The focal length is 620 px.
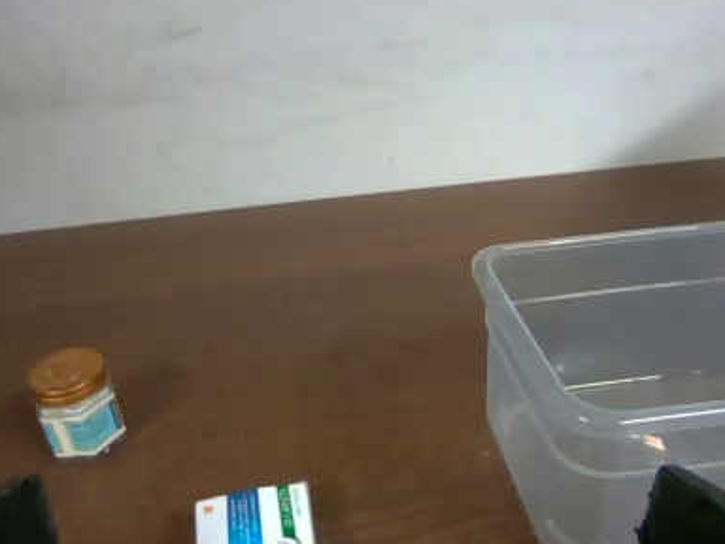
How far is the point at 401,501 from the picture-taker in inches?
11.76

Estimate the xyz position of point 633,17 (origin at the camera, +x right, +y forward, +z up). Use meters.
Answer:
(0.267, 0.608, 0.250)

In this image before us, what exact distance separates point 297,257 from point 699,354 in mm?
312

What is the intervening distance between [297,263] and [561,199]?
0.28 m

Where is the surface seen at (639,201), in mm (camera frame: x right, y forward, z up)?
(267, 594, 68)

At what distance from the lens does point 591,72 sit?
626mm

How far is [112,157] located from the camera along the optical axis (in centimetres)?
58.9

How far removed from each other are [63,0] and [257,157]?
0.695 feet

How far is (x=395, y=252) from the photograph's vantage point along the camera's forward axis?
52.5cm

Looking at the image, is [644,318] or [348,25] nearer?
[644,318]

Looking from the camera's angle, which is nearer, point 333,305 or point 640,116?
point 333,305

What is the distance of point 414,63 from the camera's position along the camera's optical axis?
59.4cm

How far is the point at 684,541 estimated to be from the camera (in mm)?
84

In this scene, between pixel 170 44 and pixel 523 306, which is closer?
pixel 523 306

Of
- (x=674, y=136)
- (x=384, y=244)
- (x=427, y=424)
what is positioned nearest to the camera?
(x=427, y=424)

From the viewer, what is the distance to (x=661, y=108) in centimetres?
65.6

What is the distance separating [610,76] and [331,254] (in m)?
0.35

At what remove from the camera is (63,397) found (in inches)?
12.32

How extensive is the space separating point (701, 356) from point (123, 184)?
51.5 cm

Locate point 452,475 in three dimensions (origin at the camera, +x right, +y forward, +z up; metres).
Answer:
(0.046, 0.312, -0.104)

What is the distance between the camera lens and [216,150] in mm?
601

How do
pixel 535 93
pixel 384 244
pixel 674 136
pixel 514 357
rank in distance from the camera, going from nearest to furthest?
pixel 514 357 < pixel 384 244 < pixel 535 93 < pixel 674 136

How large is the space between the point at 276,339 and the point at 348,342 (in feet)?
0.17
